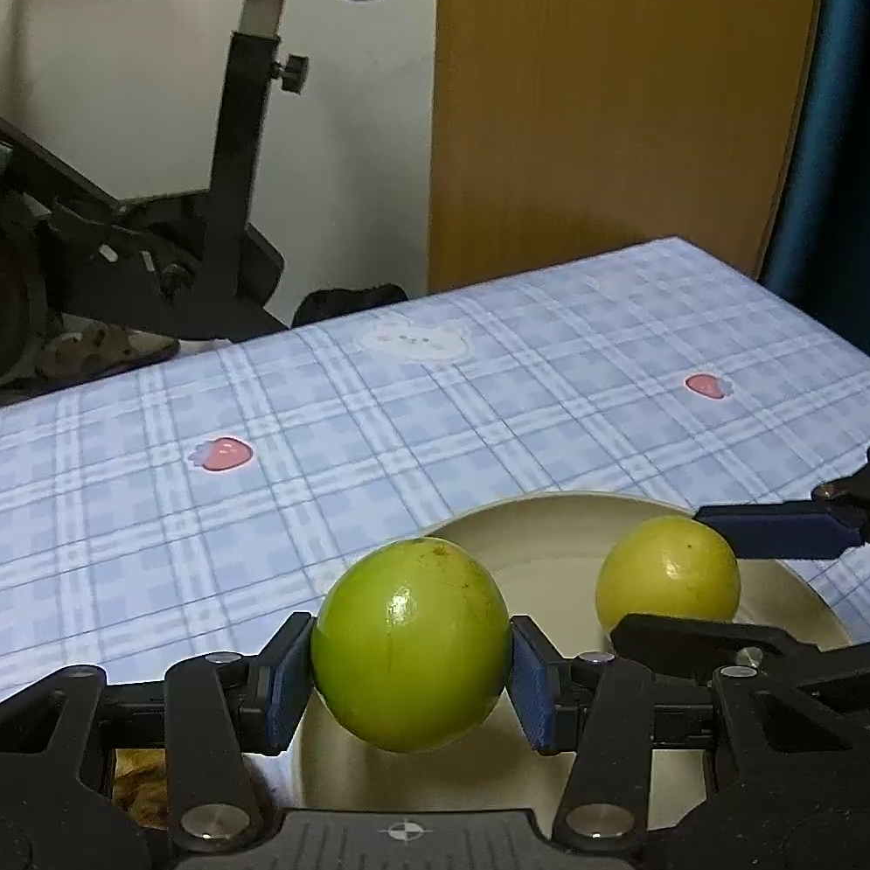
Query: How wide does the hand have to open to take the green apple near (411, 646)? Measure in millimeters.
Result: Looks like 43mm.
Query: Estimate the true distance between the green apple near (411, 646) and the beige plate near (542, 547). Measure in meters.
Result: They're about 0.134m apart.
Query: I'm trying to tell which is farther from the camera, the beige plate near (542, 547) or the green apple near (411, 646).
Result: That's the beige plate.
